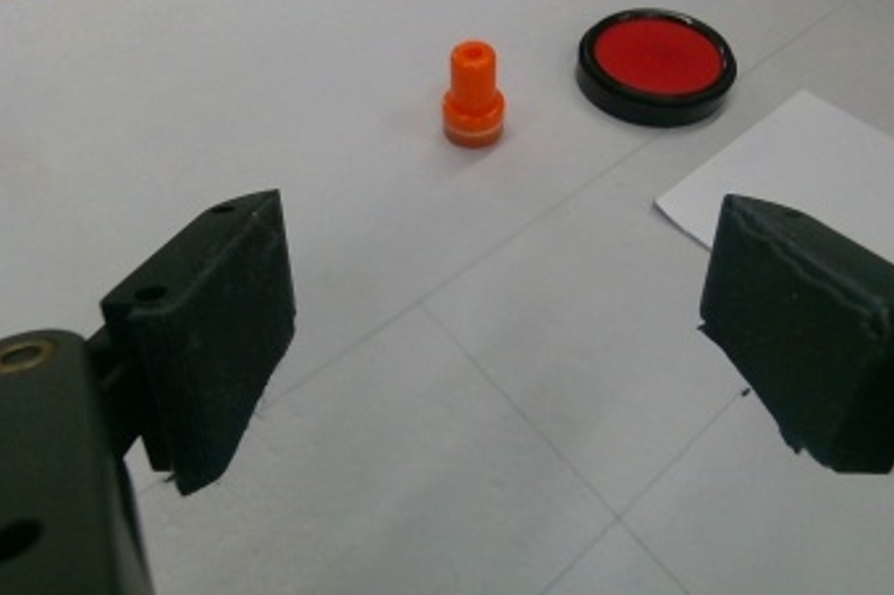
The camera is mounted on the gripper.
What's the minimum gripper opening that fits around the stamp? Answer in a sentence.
The width of the stamp is 2.3 centimetres.
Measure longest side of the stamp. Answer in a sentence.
The span of the stamp along its longest direction is 4.0 centimetres.
